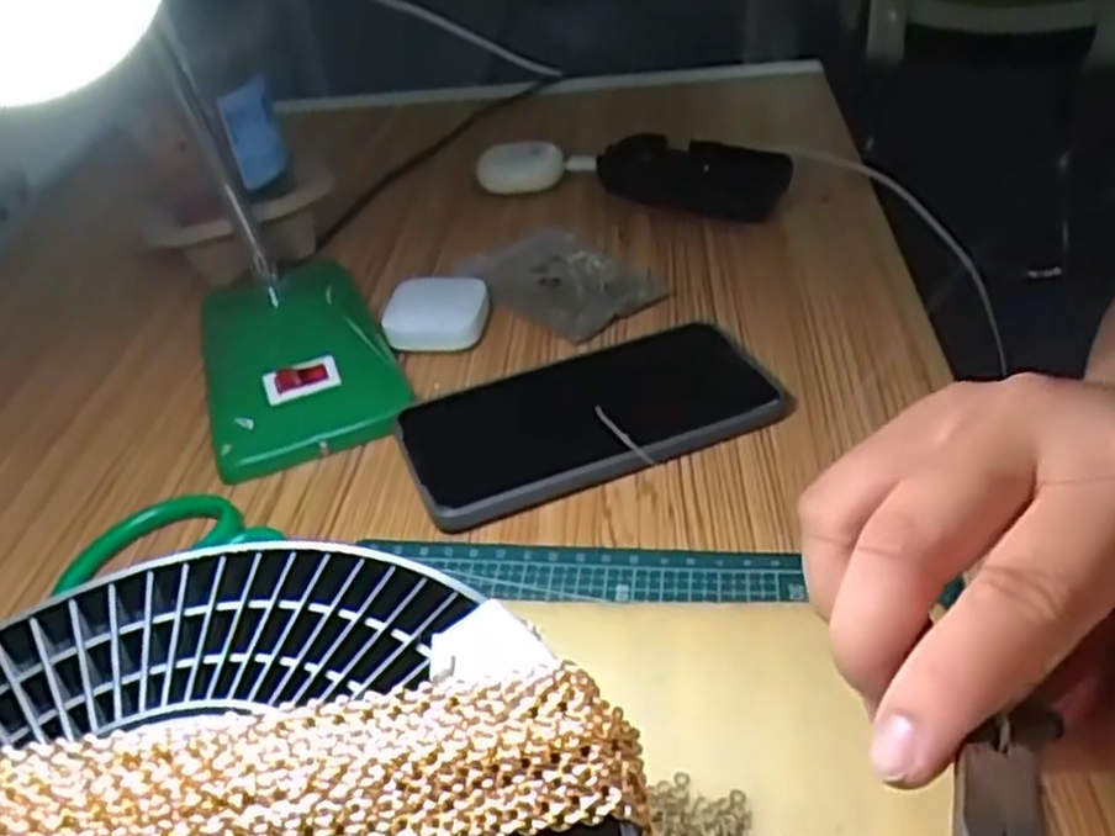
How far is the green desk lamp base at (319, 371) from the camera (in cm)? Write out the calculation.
Endpoints: (211, 443), (407, 379)
True size: about 10.3 cm
Size in pixels = sqrt((407 - 211)^2 + (443 - 379)^2) = 206 px
Focal length: about 910 px
Distance from the camera = focal length * true size / size in pixels = 910 * 10.3 / 206 = 45.5 cm
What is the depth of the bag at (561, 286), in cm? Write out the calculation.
Endpoints: (456, 271), (667, 292)
True size: about 11.5 cm
Size in pixels = sqrt((667 - 456)^2 + (292 - 271)^2) = 212 px
Distance from the camera = focal length * true size / size in pixels = 910 * 11.5 / 212 = 49.4 cm
